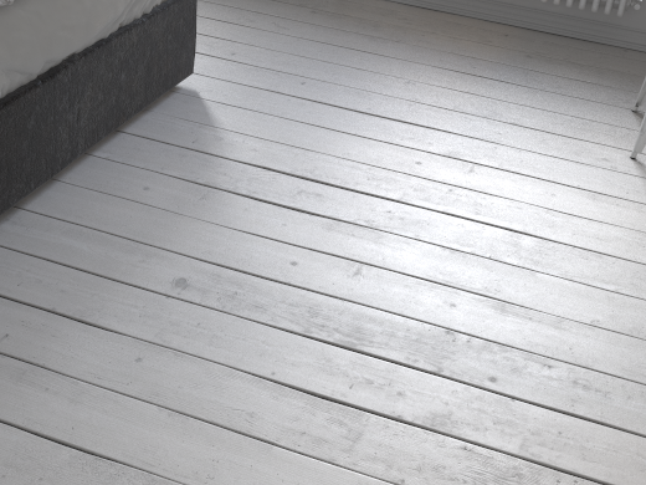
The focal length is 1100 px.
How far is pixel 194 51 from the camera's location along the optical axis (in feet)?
11.3

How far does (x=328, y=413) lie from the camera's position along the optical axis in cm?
216

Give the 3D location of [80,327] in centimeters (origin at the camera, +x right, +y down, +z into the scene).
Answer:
(-51, 18, 232)

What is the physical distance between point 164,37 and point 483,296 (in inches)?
50.4

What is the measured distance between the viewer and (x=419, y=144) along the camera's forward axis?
3278mm

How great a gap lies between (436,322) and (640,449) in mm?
522

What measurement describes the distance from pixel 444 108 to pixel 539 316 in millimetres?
1175

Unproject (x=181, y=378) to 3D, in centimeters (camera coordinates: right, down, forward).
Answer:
(-28, 27, 220)

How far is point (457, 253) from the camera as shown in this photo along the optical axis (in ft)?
9.01

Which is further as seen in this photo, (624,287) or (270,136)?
(270,136)

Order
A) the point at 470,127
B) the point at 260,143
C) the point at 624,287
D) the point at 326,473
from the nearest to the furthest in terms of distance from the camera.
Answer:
the point at 326,473
the point at 624,287
the point at 260,143
the point at 470,127

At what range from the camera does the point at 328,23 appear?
4152mm

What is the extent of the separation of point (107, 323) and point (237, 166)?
0.83 metres

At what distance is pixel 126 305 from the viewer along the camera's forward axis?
240 centimetres

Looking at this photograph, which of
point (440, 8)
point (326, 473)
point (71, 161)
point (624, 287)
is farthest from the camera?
point (440, 8)

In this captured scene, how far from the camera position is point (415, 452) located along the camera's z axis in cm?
209

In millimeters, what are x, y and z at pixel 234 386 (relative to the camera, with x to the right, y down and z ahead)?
(-177, 285, 2200)

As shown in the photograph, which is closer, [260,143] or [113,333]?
[113,333]

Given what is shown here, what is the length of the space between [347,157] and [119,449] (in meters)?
1.38

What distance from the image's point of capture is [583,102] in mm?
3702

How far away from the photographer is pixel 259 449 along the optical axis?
205 cm

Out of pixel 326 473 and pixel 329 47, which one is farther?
pixel 329 47

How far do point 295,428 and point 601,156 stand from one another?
1.64 metres
